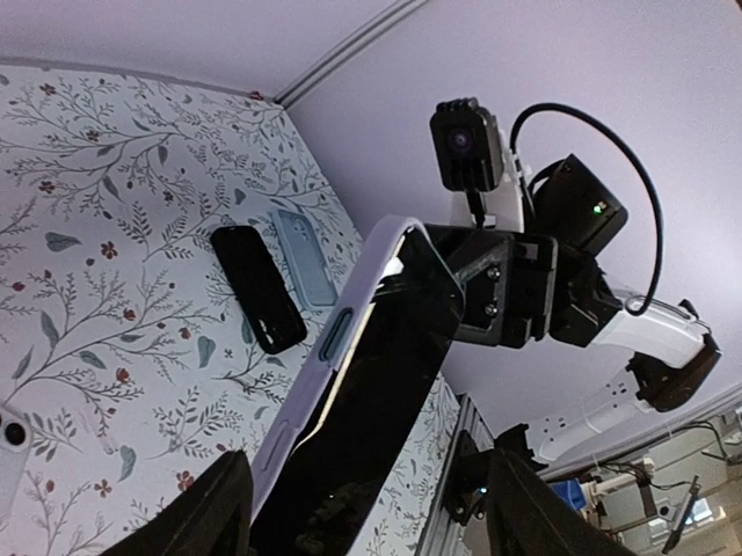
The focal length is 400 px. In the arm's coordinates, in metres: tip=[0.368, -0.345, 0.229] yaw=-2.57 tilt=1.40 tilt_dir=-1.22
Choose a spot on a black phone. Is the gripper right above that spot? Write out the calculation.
Black phone: pixel (256, 280)
Spot straight below the gripper: (278, 492)
Offset right in the picture ≈ 0.073 m, after correcting for the viewing angle (in raw pixels, the point is left of the landing spot)
Offset up in the picture ≈ 0.280 m
Picture right, in the arm's axes = (cos(yaw), sin(yaw)) = (cos(-2.57), sin(-2.57)) = (-0.841, -0.541)
Picture up, in the arm's axes = (-sin(yaw), cos(yaw)) = (0.541, -0.841)
Move = offset right * picture right + offset up * picture up = 0.073 * (-0.841, -0.541) + 0.280 * (0.541, -0.841) = (0.090, -0.275) m
Target = tip + move = (0.368, -0.345) + (0.090, -0.275) = (0.458, -0.620) m
Distance to move = sqrt(0.090^2 + (-0.275)^2) = 0.289 m
Lined up (within 0.02 m)? 0.289 >= 0.02, so no
